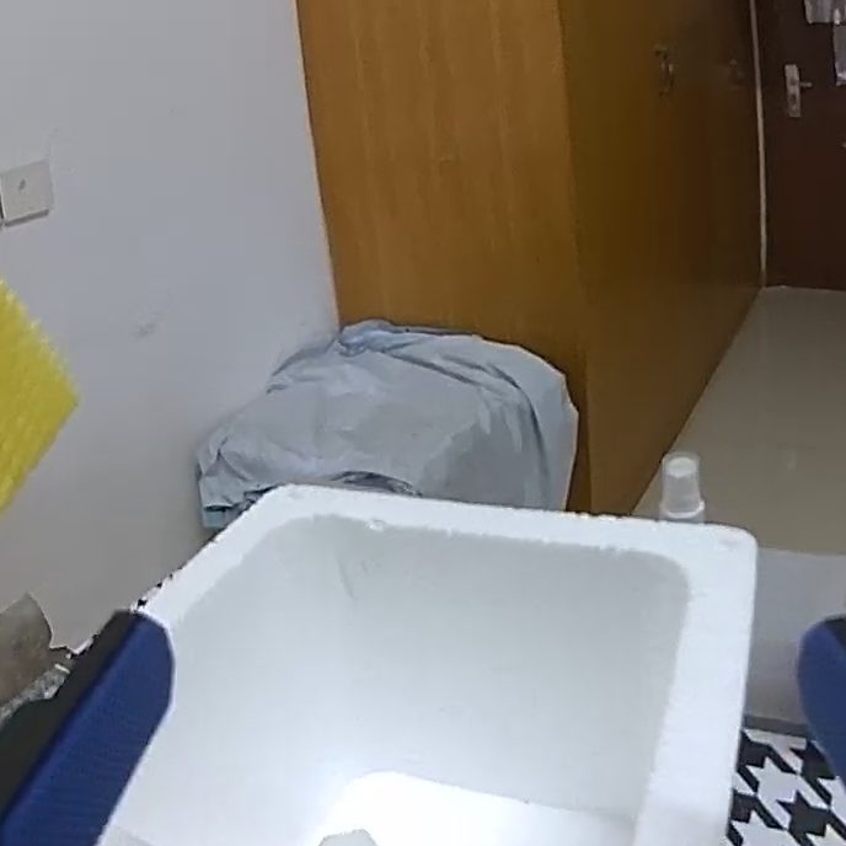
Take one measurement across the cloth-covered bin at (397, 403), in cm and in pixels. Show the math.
Physical size ≈ 70.3 cm
Edge pixels: (207, 433), (574, 406)
Apparent size = √((574 - 207)² + (433 - 406)²) = 368 px
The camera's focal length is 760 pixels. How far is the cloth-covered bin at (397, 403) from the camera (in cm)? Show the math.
Distance = focal length · physical size / apparent size = 760 · 70.3 / 368 = 145.2 cm
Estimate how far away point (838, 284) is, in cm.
347.2
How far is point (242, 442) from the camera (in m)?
1.310
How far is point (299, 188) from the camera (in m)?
1.529
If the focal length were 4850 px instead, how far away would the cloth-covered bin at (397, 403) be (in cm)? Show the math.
Distance = focal length · physical size / apparent size = 4850 · 70.3 / 368 = 926.5 cm
